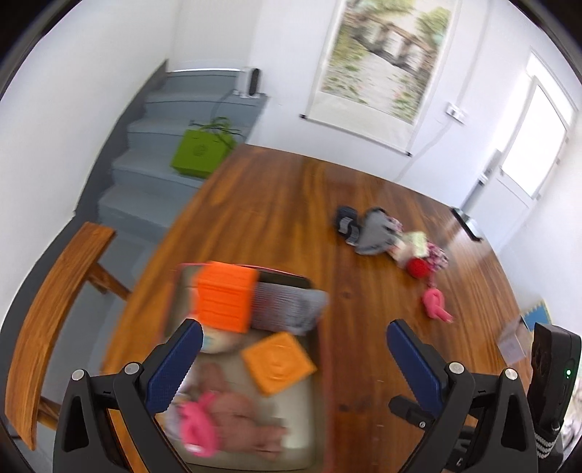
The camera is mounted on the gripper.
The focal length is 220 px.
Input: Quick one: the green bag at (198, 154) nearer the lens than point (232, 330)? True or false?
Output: False.
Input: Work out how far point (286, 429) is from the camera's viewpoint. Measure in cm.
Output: 18.7 centimeters.
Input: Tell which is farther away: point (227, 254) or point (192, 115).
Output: Point (192, 115).
